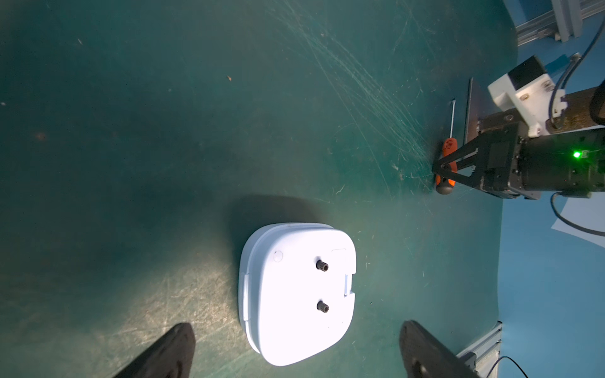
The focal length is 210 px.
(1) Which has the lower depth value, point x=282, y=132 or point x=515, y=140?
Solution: point x=282, y=132
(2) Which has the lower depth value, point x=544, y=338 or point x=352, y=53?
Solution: point x=352, y=53
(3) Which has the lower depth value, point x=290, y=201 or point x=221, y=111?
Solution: point x=221, y=111
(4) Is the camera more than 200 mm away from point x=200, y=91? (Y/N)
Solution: N
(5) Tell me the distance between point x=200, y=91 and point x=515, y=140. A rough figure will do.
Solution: roughly 306 mm
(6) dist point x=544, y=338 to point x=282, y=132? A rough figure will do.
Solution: roughly 733 mm
